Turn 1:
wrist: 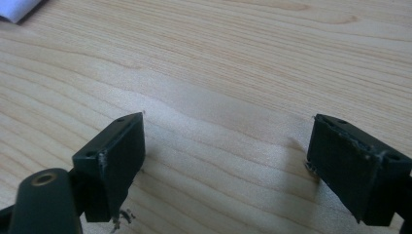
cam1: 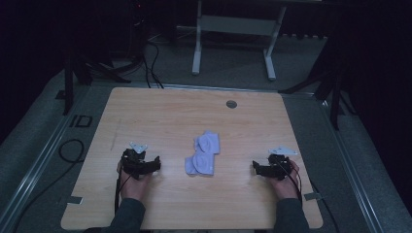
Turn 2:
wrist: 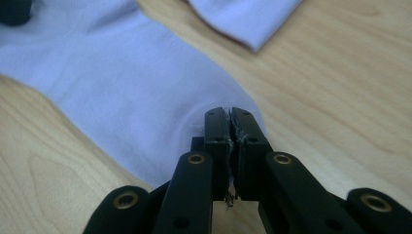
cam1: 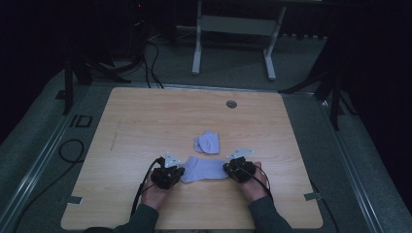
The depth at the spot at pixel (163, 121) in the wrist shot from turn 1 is 0.112 m.
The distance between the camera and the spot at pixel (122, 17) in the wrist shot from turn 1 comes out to 0.151 m.
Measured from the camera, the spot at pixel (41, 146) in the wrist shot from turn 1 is 0.105 m away.
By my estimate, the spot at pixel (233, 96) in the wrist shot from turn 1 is 0.119 m from the camera.
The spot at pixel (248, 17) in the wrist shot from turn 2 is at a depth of 0.139 m.
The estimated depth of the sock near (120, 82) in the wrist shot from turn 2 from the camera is 0.111 m.
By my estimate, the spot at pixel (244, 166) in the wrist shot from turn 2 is 0.075 m from the camera.
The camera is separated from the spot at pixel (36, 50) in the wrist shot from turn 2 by 0.132 m.
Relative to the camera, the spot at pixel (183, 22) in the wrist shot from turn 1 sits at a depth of 0.148 m.
